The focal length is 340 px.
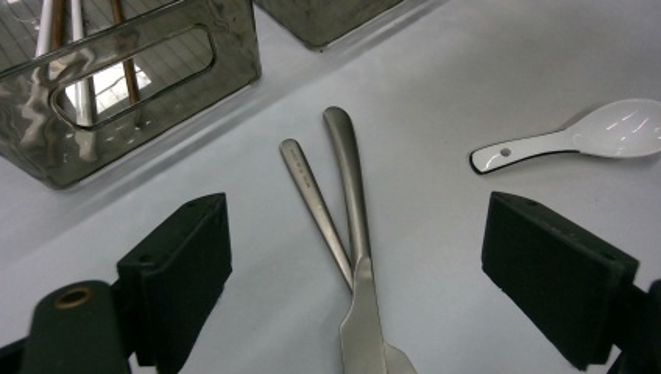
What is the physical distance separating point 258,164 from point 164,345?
152 millimetres

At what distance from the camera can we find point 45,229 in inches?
7.29

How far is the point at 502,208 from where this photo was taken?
0.285 feet

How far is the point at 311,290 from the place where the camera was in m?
0.179

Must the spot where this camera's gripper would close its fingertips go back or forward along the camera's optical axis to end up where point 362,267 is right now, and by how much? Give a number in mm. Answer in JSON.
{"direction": "forward", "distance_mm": 70}

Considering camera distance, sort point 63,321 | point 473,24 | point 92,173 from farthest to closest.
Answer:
1. point 473,24
2. point 92,173
3. point 63,321

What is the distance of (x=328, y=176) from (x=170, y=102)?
10.4 cm

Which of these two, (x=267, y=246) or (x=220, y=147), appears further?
(x=220, y=147)

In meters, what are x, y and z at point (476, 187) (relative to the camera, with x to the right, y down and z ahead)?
(0.092, 0.000, 0.214)

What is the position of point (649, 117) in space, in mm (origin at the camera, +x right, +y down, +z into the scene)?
(230, -50, 243)

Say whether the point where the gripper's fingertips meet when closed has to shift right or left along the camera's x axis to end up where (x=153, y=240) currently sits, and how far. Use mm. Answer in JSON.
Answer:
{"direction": "left", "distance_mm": 48}

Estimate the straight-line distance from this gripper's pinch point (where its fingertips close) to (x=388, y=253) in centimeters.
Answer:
8.7

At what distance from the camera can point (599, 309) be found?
0.063m

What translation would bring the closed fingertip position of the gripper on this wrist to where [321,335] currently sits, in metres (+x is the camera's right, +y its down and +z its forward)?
(-0.014, 0.067, 0.056)

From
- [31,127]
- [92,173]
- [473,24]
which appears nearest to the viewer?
[31,127]

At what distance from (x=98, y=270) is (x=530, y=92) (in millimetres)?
306

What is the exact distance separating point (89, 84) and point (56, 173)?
77 millimetres

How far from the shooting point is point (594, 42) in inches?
11.12

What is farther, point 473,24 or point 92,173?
point 473,24

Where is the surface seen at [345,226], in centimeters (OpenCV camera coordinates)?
(0.9, 2.3, 19.7)

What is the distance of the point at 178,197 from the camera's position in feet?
0.653

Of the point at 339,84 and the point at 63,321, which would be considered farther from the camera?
the point at 339,84

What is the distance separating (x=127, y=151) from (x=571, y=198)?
0.279 metres

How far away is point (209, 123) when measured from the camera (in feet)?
0.733

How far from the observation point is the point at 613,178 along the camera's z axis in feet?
0.730

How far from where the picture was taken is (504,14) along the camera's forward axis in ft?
0.960

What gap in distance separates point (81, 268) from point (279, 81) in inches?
6.54
